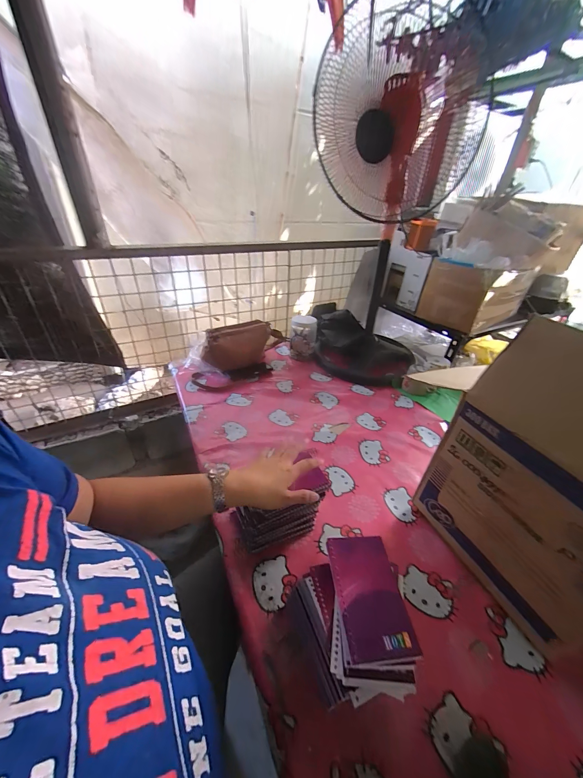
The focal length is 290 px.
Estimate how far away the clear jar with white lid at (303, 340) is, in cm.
116.8
